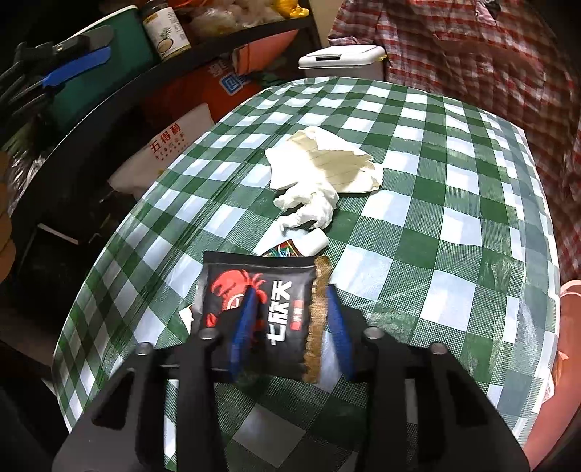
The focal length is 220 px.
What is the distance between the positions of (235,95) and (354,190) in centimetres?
47.5

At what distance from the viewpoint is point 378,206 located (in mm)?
155

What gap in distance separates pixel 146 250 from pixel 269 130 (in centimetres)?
20.5

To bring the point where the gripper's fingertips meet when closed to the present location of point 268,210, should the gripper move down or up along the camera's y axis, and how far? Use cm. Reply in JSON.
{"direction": "up", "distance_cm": 5.9}

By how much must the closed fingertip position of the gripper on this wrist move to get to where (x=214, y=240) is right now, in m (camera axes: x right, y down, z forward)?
(-0.064, -0.035, 0.047)

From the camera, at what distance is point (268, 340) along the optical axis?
0.366ft

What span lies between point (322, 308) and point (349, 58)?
0.53 m

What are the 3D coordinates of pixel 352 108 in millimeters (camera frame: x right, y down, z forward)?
(82, -172, 252)

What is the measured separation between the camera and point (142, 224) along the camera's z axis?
227mm

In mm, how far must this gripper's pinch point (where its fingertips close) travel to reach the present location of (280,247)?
35

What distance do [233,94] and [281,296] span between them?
533mm

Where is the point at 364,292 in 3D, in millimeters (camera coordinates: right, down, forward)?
(43, 32, 124)

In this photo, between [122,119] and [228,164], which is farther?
[122,119]

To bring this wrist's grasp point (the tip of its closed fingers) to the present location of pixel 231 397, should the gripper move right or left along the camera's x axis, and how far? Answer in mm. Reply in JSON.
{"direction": "left", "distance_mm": 36}

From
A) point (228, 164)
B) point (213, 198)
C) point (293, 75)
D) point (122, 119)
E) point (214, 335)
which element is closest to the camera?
point (214, 335)

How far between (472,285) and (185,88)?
56.2 cm

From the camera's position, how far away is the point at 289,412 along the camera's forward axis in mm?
93

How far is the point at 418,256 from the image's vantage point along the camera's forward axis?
0.12m

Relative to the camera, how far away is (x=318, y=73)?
44.6cm

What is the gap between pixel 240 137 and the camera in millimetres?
275

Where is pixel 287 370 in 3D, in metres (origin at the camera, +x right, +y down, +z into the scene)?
(-0.002, 0.070, 0.104)

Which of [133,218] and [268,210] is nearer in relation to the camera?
[268,210]

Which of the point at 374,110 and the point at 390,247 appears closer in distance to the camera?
the point at 390,247

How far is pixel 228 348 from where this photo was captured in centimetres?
7.2

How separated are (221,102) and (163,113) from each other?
0.15 metres

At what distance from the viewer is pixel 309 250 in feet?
0.45

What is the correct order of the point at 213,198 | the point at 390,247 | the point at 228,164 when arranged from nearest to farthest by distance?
the point at 390,247 < the point at 213,198 < the point at 228,164
